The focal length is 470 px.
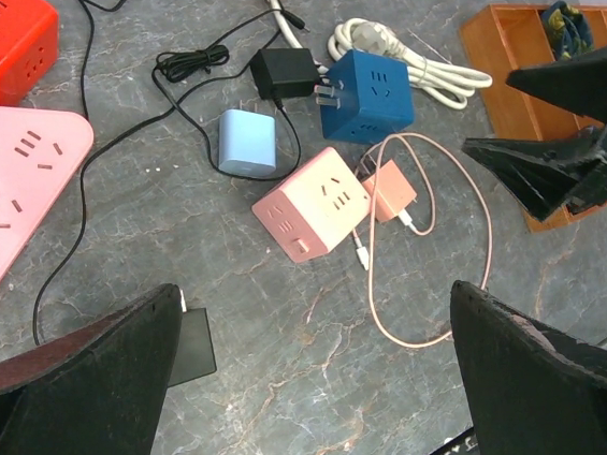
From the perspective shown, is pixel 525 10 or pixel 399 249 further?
pixel 525 10

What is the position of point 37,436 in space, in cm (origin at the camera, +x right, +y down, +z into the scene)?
(-4.2, 3.3, 7.3)

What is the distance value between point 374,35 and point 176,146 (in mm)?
214

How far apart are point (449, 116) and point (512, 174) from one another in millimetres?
208

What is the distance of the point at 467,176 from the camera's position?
482mm

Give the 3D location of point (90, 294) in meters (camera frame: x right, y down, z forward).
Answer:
(-0.139, 0.044, 0.307)

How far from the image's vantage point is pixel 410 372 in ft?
1.352

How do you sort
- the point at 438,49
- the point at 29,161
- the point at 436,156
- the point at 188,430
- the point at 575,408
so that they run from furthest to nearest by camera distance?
the point at 438,49, the point at 436,156, the point at 188,430, the point at 29,161, the point at 575,408

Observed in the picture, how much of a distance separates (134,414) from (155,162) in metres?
0.261

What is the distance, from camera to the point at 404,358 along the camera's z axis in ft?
1.352

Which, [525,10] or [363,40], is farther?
[525,10]

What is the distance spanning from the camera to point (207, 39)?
0.389m

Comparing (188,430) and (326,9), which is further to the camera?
(326,9)

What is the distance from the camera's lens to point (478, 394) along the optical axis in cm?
12.0

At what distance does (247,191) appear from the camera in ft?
1.232

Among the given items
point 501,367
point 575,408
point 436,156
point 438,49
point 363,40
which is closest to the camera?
point 575,408

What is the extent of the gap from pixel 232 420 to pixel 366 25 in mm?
357

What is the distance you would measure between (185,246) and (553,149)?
25.5cm

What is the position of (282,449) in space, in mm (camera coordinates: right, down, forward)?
(-16, 166, 344)

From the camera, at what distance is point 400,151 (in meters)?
0.463

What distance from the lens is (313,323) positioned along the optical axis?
378mm

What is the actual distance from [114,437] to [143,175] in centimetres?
26.5

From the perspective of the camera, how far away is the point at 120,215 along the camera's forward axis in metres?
0.327
